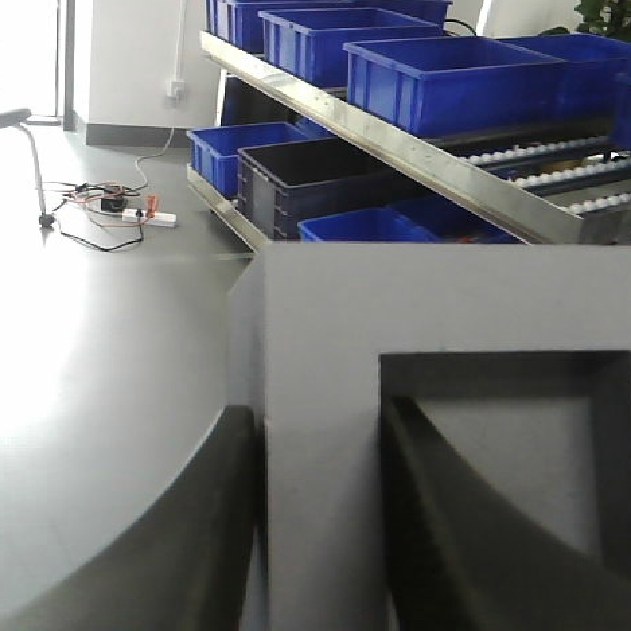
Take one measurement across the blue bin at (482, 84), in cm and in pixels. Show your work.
Physical size ≈ 53.3 cm
Edge pixels: (349, 91), (559, 81)
Size in pixels = √((559 - 349)² + (91 - 81)²) = 210 px
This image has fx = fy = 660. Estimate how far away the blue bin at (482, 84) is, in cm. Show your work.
Depth = focal length × physical size / size in pixels = 660 × 53.3 / 210 = 167.5 cm
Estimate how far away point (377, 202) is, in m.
2.18
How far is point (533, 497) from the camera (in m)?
0.13
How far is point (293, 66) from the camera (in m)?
2.00
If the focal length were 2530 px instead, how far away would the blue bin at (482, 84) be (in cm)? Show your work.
Depth = focal length × physical size / size in pixels = 2530 × 53.3 / 210 = 642.1 cm
